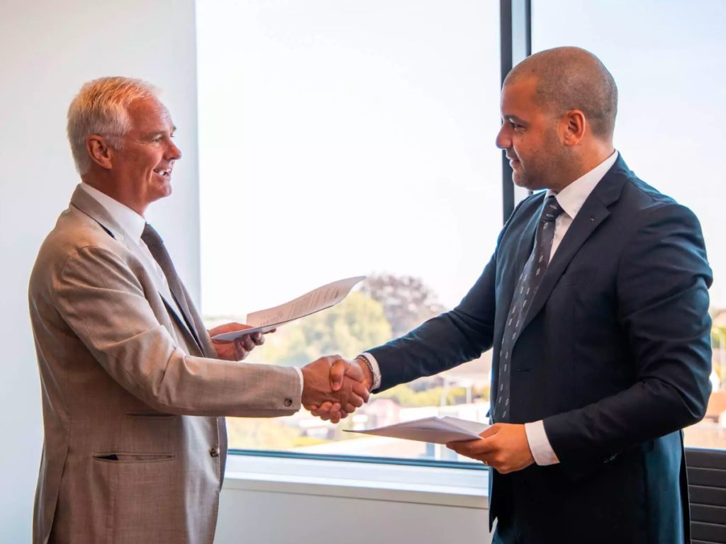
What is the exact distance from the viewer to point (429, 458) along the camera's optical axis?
291cm

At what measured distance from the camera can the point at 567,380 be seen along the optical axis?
4.97 feet

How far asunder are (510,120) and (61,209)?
6.07 ft

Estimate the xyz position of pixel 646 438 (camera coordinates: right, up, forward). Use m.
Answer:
(0.59, -0.35, 1.42)

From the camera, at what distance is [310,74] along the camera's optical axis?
3.14m

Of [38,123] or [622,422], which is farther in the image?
[38,123]

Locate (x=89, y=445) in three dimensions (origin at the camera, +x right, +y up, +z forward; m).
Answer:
(-0.64, -0.40, 1.59)

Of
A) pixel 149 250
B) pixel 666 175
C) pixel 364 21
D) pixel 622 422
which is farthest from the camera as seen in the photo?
pixel 364 21

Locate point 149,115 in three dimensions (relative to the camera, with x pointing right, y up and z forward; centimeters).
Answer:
(-58, 42, 184)

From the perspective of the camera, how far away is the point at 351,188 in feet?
10.1

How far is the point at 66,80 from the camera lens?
2.73 metres

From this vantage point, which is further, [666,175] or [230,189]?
[230,189]

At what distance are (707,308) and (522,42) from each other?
1.64 metres

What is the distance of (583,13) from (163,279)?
6.24 feet

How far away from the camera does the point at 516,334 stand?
5.25 feet

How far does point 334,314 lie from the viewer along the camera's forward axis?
3117 mm

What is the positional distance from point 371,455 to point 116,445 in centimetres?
160

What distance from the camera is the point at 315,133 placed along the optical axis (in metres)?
3.14

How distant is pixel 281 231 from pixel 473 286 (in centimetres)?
136

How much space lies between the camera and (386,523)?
266 centimetres

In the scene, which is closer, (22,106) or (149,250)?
(149,250)

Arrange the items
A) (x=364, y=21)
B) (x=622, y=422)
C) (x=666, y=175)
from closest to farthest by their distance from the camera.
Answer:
(x=622, y=422)
(x=666, y=175)
(x=364, y=21)

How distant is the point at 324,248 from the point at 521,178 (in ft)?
4.86
